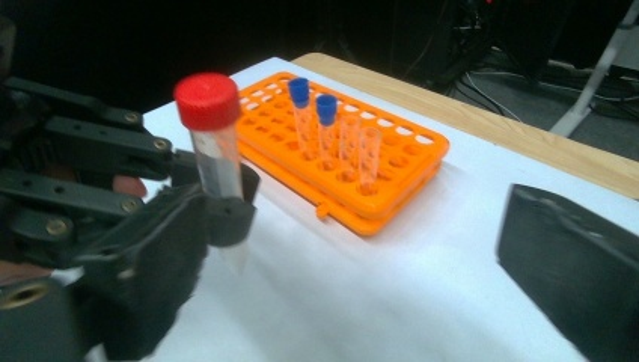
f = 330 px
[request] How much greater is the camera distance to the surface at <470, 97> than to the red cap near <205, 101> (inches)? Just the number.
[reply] 60.5
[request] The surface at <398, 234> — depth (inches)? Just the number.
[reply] 11.4
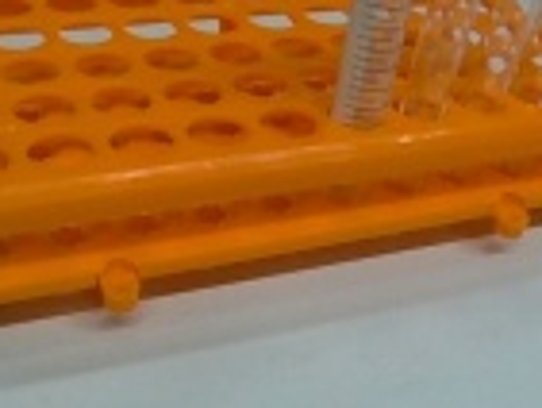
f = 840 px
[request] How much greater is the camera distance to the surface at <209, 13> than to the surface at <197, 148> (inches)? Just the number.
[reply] 2.8
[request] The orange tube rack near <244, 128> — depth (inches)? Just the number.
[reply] 9.8
